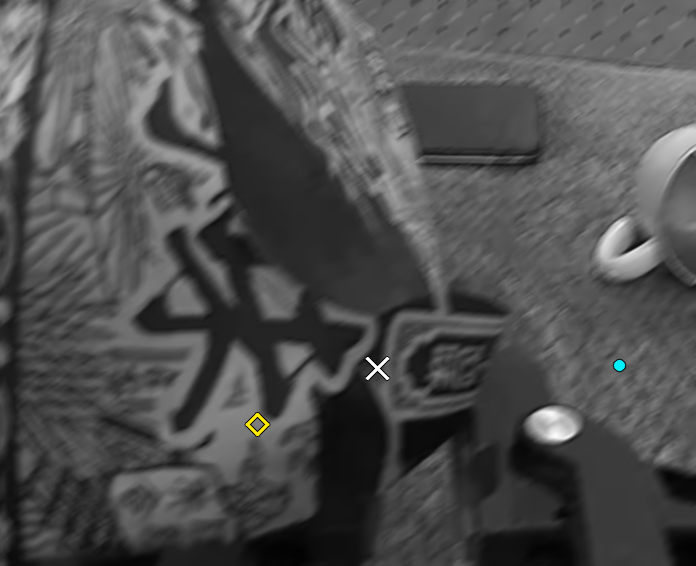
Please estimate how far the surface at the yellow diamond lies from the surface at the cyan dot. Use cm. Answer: 23.9 centimetres.
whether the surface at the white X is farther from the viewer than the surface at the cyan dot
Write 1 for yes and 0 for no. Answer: 0
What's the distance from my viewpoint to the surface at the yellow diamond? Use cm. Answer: 6.8 centimetres.
